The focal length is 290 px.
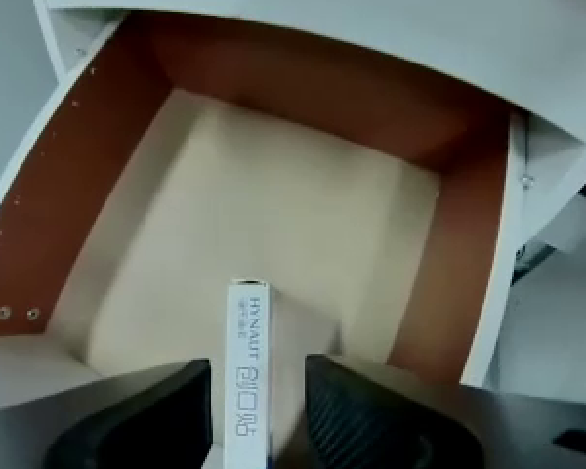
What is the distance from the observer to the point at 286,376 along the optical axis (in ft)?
0.737

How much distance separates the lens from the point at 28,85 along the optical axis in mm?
382

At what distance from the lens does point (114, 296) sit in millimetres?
229

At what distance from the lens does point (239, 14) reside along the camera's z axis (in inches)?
4.53

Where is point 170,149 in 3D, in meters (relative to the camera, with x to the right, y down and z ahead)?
(-0.116, -0.082, 0.260)

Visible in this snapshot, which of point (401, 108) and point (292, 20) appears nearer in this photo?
point (292, 20)

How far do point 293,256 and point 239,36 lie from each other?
7.09 inches

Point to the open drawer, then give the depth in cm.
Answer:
(268,215), 25.1 cm

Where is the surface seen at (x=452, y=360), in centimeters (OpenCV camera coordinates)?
(8.5, 6.7, 14.4)

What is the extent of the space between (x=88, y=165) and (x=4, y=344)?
6.54 inches

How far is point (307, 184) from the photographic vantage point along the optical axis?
259 millimetres

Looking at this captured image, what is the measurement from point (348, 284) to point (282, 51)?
0.622 feet

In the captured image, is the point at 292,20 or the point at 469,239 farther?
the point at 469,239

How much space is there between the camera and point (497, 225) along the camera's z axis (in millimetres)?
149

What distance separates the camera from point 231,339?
0.385 ft

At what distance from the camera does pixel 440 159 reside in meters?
0.247
